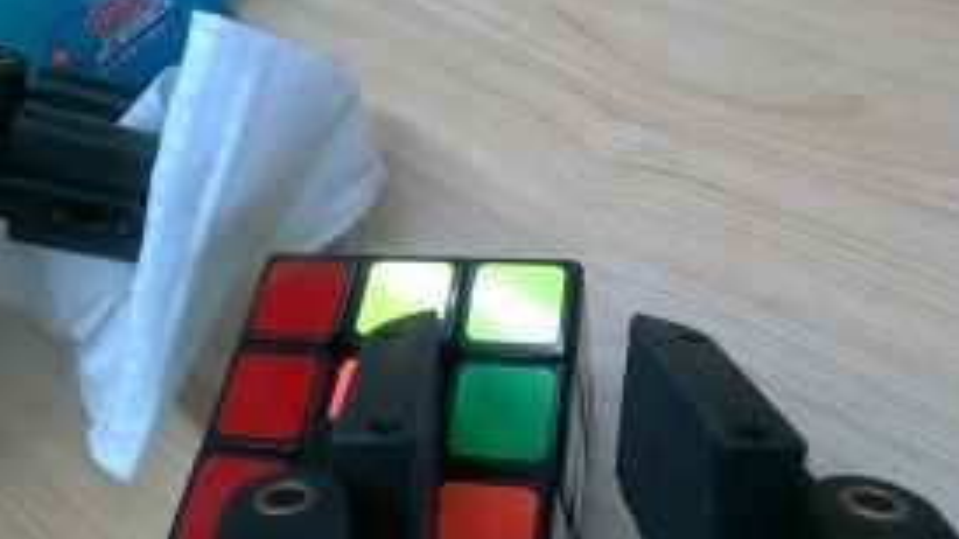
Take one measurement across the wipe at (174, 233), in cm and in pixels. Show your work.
True span ≈ 7.7 cm
Endpoints: (75, 340), (335, 61)
Span in pixels = sqrt((335 - 75)^2 + (340 - 61)^2) = 381 px
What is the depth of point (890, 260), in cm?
17.2
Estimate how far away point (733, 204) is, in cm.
18.8
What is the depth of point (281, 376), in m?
0.101
